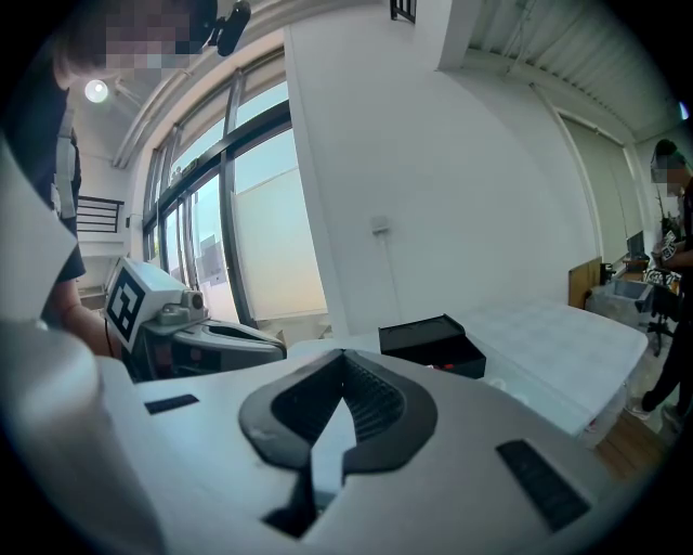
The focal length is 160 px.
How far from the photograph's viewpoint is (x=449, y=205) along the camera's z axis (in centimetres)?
77.4

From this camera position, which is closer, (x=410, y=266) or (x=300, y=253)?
(x=410, y=266)

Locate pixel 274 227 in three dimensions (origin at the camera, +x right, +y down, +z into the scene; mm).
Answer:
(-635, -400, 1338)

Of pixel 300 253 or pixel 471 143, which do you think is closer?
pixel 471 143

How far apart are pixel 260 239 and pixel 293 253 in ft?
1.259

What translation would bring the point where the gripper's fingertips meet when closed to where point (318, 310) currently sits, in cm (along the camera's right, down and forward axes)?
(-22.2, 25.5, 119.7)

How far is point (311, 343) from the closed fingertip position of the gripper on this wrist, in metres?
0.692

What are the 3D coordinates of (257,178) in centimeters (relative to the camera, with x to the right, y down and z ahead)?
(-88.9, -93.6, 137.0)

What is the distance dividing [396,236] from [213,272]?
6.051 ft

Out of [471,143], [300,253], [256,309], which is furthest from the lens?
[256,309]

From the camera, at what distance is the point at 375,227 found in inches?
33.20

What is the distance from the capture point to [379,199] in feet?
2.761

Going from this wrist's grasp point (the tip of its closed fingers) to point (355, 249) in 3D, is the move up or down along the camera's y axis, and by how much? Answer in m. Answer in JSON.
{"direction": "up", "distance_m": 0.178}

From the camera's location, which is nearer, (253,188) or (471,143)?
(471,143)

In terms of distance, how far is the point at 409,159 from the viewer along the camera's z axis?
2.599 feet

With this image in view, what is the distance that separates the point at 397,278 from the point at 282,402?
2.795 ft

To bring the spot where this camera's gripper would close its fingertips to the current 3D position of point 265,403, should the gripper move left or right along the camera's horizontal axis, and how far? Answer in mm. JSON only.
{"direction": "left", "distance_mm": 22}

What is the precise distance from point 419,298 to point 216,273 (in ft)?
6.303

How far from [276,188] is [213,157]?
1090 mm

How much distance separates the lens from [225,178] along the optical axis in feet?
4.411

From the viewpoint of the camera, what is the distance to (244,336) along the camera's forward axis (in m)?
0.173

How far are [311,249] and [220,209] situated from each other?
113.3 cm

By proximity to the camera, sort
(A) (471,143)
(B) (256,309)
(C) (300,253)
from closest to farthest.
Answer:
1. (A) (471,143)
2. (C) (300,253)
3. (B) (256,309)

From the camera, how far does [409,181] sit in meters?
0.804

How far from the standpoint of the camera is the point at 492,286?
2.474 feet

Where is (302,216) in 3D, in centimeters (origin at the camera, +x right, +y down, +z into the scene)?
(-36.3, -46.3, 127.7)

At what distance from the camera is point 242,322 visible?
141.4 cm
